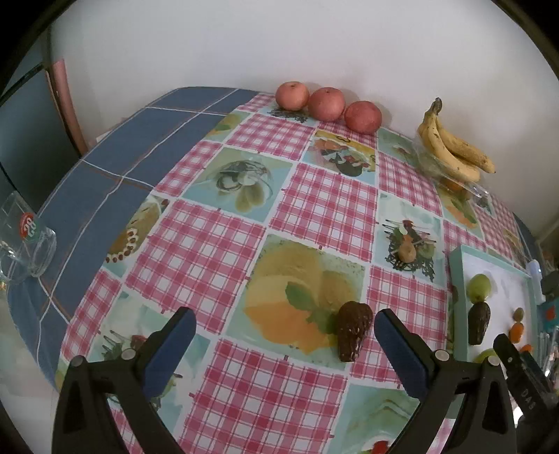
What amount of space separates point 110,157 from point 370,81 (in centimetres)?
56.4

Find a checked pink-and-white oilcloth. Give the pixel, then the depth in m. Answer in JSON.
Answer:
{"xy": [314, 206], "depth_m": 0.261}

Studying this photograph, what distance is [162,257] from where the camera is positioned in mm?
206

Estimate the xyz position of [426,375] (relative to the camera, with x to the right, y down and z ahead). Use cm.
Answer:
(5.2, 4.7, 5.5)

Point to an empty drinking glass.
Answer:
[26,241]

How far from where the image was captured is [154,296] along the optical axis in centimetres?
18.4

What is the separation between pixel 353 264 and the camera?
22.7 centimetres

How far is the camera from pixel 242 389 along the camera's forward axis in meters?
0.15

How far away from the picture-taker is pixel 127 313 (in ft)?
0.55

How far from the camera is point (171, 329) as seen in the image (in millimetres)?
79

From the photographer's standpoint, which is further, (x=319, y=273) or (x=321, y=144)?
(x=321, y=144)

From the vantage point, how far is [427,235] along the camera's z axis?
261mm

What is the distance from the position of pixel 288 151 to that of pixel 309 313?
23.7cm

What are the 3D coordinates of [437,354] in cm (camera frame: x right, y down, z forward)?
(6.2, 4.4, 6.1)

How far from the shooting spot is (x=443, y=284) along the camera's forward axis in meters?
0.22

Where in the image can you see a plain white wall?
[245,45]

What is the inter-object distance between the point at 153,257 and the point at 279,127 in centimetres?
29.6

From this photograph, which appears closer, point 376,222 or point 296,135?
point 376,222

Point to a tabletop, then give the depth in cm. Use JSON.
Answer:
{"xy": [105, 196], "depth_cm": 23.8}

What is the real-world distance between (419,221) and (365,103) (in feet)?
0.85

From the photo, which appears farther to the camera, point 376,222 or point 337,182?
point 337,182
